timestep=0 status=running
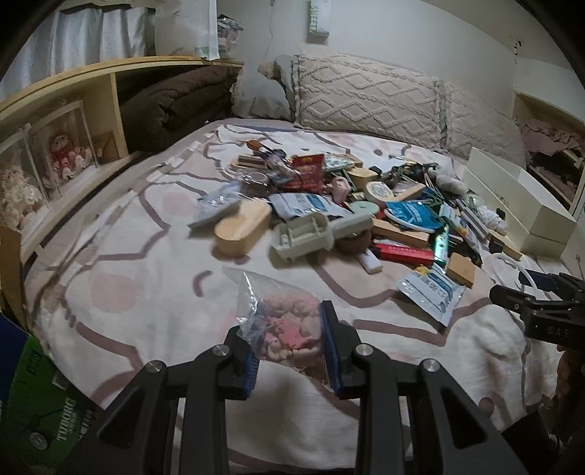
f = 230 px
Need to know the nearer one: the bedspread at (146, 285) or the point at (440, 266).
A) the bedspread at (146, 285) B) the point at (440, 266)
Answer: A
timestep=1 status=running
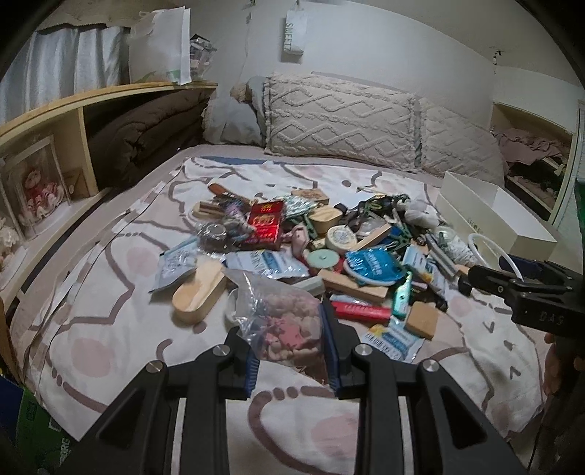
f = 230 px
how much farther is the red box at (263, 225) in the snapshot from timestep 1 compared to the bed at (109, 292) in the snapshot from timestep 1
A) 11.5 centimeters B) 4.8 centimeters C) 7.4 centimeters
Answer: A
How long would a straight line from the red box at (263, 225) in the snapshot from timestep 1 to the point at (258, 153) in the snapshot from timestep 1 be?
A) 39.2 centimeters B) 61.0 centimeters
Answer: B
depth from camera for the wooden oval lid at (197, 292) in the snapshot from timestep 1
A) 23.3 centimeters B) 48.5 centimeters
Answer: A
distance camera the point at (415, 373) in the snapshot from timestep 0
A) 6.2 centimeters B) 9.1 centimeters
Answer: A
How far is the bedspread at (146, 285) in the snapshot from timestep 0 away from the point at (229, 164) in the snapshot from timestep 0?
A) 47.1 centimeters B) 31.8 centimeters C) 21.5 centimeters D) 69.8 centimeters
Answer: B
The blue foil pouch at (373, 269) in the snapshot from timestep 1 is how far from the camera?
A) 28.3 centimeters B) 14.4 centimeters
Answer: A
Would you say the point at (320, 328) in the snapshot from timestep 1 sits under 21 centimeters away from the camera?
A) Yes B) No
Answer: A
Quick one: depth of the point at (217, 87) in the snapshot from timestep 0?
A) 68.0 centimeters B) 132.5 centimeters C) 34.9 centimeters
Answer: A
